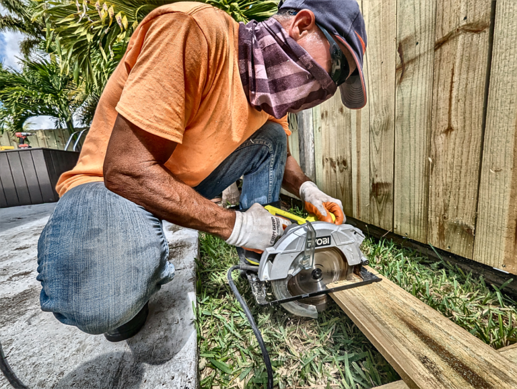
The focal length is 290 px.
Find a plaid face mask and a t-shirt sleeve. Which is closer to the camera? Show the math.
Plaid face mask: at (279, 71), depth ≈ 59.0 cm
T-shirt sleeve: at (165, 75), depth ≈ 50.1 cm
Depths: 50.1 < 59.0
Closer to the camera: t-shirt sleeve
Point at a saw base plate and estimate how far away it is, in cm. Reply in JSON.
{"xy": [343, 285], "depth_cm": 69.2}
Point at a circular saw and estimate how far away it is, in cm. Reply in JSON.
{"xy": [307, 264], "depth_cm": 63.3}
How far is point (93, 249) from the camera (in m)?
0.53
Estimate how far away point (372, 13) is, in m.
0.89
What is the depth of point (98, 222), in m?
0.55
